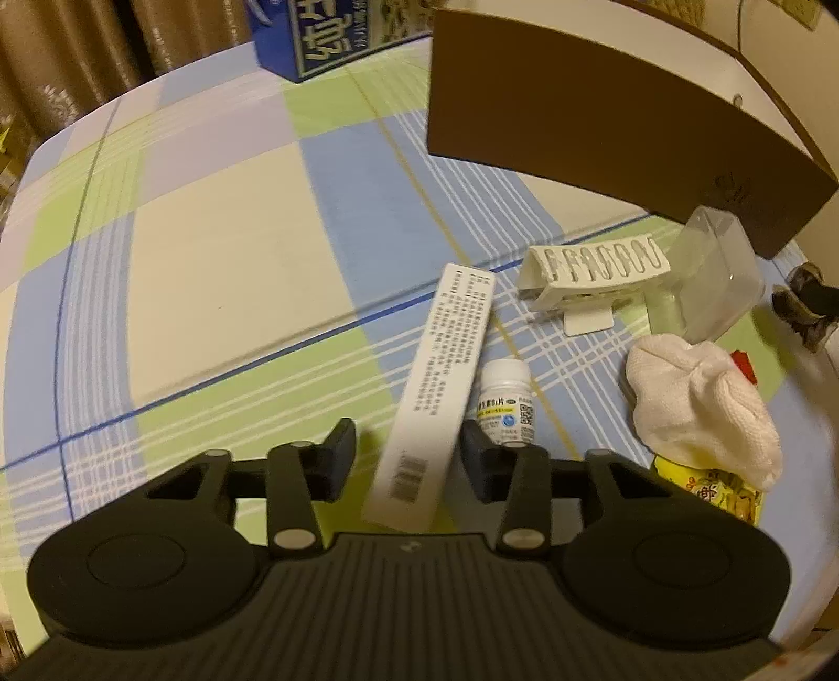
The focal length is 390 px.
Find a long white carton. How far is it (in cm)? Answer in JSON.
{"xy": [438, 398], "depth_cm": 13.3}
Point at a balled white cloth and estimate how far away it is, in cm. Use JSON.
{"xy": [700, 406], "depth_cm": 11.7}
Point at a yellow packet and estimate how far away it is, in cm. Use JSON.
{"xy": [719, 490], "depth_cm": 12.7}
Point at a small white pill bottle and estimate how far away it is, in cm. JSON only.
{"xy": [505, 401], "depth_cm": 14.2}
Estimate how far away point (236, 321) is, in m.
0.178
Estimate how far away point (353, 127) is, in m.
0.242
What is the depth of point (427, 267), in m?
0.193
